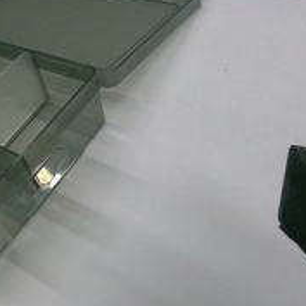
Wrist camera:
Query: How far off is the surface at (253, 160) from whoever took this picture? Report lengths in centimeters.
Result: It's 20.6 centimeters away.
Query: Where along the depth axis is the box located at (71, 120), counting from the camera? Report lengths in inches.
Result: Around 7.4 inches.
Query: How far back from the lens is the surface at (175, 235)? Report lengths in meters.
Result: Approximately 0.182 meters.
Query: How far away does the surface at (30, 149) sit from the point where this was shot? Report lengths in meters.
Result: The surface at (30, 149) sits about 0.166 meters away.
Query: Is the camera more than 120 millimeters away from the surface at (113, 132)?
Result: yes
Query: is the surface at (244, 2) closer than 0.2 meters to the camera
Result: no
